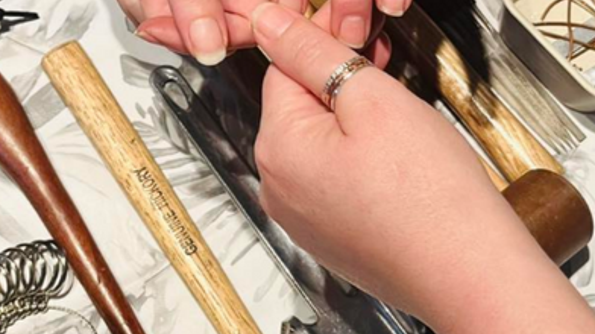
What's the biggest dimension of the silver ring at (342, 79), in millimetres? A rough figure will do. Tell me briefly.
Best guess, 22 mm.

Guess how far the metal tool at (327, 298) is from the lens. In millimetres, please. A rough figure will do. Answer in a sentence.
That's 531 mm.

